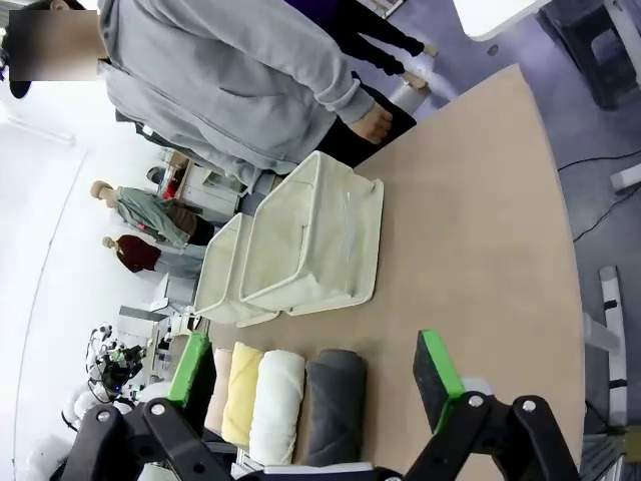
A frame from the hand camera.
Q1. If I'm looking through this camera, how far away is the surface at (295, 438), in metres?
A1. 0.595 metres

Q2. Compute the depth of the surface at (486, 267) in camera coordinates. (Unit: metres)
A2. 0.393 metres

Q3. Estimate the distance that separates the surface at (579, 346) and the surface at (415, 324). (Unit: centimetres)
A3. 22.6 centimetres

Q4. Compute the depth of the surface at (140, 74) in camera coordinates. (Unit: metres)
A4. 0.557 metres

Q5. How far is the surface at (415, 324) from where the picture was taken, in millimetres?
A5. 463 millimetres

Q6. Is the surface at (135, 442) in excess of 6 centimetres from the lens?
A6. Yes

